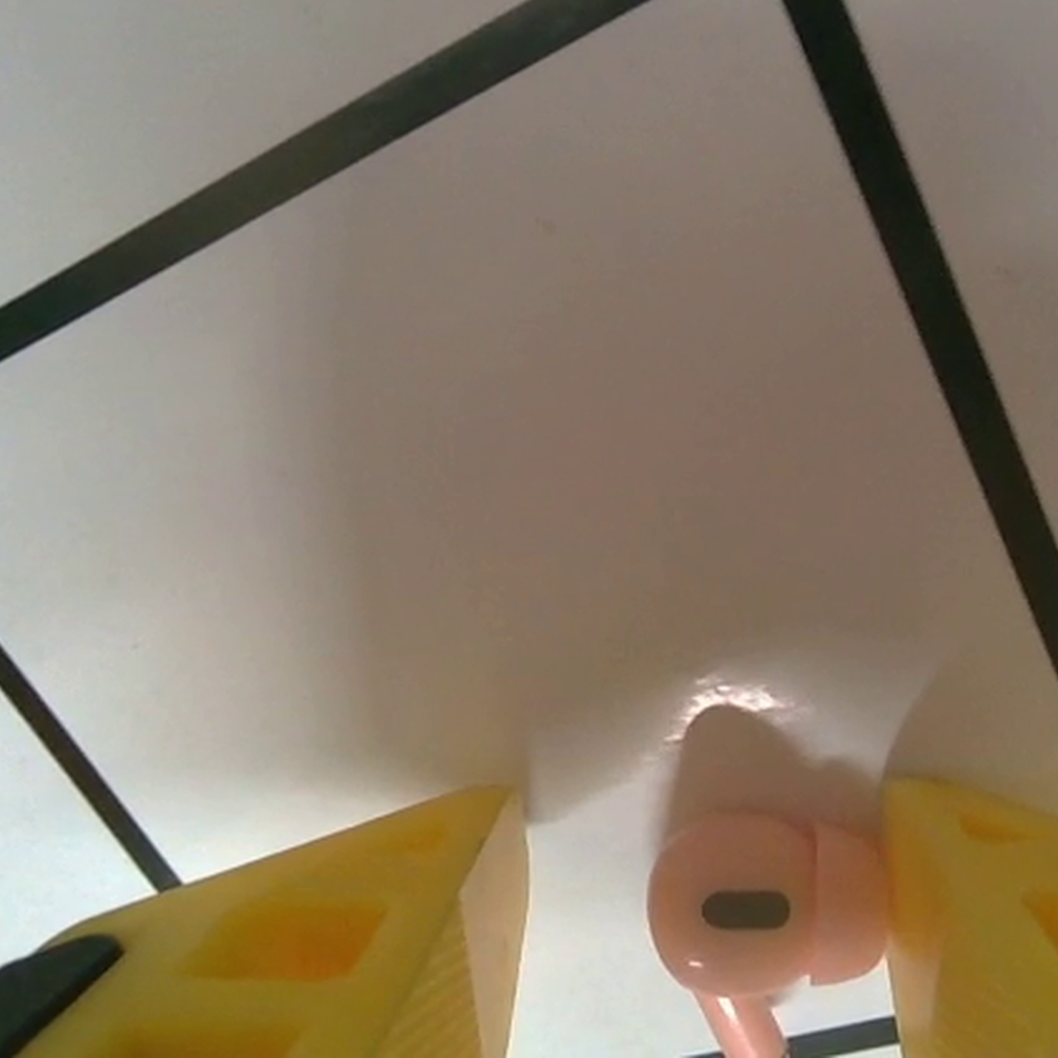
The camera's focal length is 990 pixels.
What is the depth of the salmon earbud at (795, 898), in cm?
9.2
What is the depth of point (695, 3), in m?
0.070
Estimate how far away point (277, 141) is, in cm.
7.8
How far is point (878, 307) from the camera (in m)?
0.076
